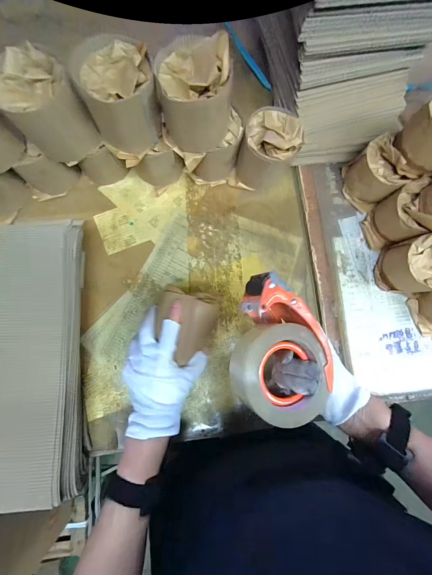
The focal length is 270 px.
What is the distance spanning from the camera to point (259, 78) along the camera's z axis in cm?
56.6

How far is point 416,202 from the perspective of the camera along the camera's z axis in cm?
44.9

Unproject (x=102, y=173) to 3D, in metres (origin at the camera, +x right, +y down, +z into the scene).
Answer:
(-0.205, -0.205, 0.487)

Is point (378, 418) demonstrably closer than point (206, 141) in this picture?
Yes

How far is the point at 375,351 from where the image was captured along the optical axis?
505 millimetres

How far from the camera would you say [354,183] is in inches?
20.17

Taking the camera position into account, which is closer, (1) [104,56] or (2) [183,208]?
(1) [104,56]

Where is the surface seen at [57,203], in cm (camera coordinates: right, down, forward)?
(-30.0, -16.0, 51.0)

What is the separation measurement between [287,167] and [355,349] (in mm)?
369

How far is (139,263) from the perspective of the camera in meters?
0.498

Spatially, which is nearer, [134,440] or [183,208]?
[134,440]

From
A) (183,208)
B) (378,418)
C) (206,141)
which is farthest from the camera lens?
(183,208)

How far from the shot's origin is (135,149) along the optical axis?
1.365 ft

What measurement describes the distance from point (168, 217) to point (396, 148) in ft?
1.343

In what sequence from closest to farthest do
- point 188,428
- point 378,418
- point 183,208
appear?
point 378,418 < point 188,428 < point 183,208

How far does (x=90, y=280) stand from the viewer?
1.600ft

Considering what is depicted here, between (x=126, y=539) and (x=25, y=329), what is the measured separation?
0.985ft

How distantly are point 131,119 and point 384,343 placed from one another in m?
0.564

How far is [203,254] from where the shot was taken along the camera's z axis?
49.8 centimetres

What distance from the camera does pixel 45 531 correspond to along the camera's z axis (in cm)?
61.2

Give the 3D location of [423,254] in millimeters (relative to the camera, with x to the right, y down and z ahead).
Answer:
(353, -56, 458)

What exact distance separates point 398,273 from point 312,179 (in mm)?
246

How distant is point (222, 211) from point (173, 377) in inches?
12.41
